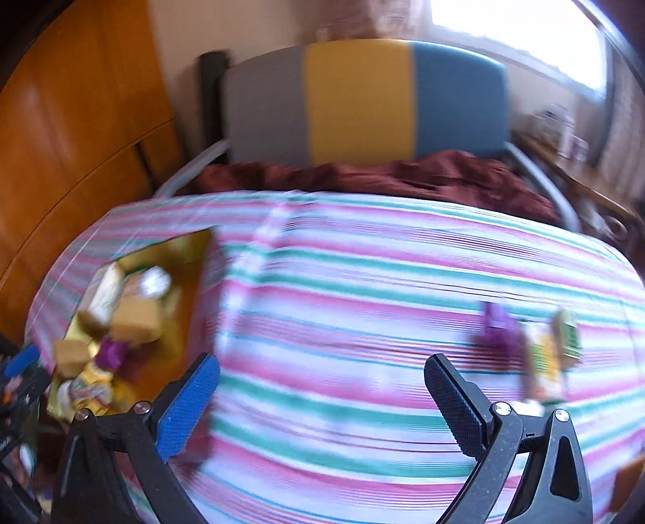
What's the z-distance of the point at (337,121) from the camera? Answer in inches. 29.7 inches.
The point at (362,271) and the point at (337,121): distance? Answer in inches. 28.6 inches.
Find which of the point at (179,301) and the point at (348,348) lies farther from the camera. The point at (179,301).
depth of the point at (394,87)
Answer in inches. 24.6 inches.
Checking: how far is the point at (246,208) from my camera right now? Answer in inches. 16.6 inches.
